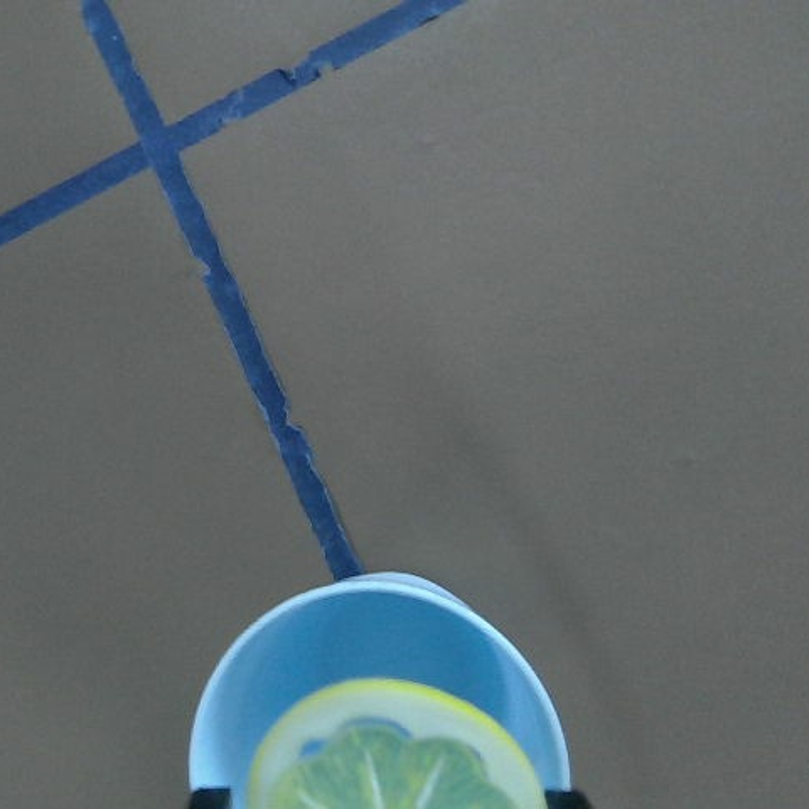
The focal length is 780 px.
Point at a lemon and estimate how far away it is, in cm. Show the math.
Location: (364, 742)
Edges: (260, 744), (516, 744)
Span in the image = 516 - 260 = 256 px
Actual span ≈ 4.6 cm
Depth = focal length × actual span / span in the image = 780 × 4.6 / 256 = 14.0 cm
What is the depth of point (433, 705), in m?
0.137
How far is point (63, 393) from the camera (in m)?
0.262
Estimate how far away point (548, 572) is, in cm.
23.6
